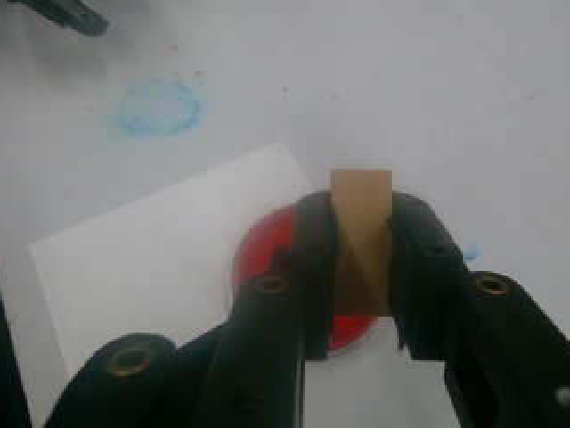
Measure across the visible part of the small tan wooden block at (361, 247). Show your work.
Actual size ≈ 3.6 cm
Edges: (361, 170), (361, 314)
Size in the image = 314 − 170 = 144 px
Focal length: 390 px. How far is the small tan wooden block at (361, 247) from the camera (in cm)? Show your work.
Distance = focal length × actual size ÷ size in the image = 390 × 3.6 ÷ 144 = 9.8 cm
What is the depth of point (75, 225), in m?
0.204
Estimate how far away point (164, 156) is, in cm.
22.7
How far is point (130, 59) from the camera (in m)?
0.255
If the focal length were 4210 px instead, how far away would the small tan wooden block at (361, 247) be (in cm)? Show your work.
Distance = focal length × actual size ÷ size in the image = 4210 × 3.6 ÷ 144 = 105.2 cm
